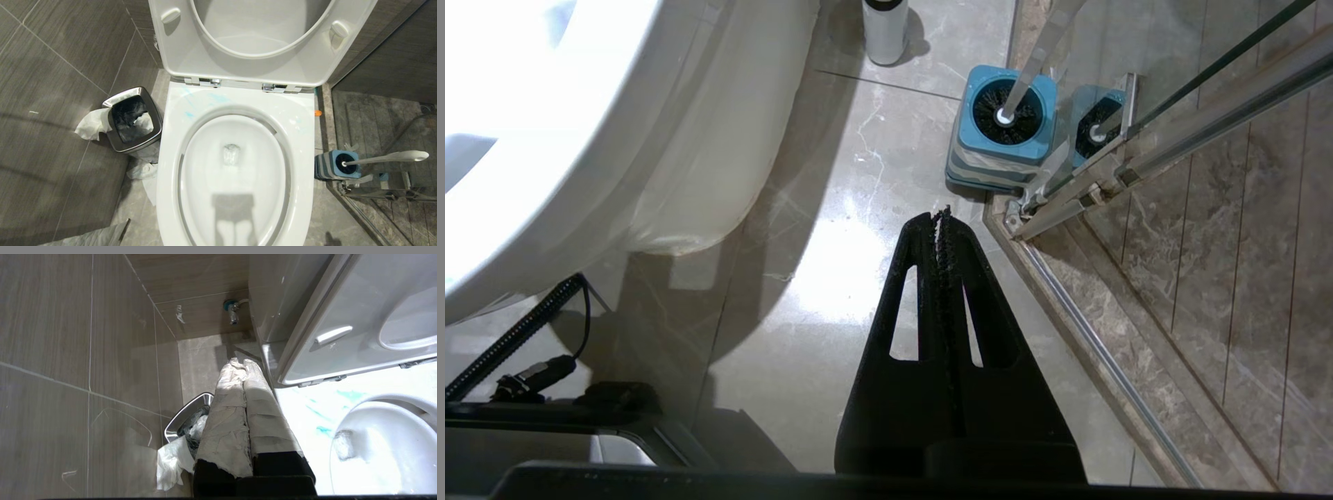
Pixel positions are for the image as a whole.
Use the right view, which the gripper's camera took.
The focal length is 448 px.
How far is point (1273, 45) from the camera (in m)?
0.188
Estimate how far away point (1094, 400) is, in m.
0.560
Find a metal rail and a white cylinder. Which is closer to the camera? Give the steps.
Metal rail: pixel (1137, 159), depth: about 28.3 cm
White cylinder: pixel (884, 27), depth: about 52.4 cm
Comparison: 28.3 < 52.4
Closer to the camera: metal rail
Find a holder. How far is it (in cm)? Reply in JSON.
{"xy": [999, 150], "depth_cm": 45.2}
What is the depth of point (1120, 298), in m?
0.540
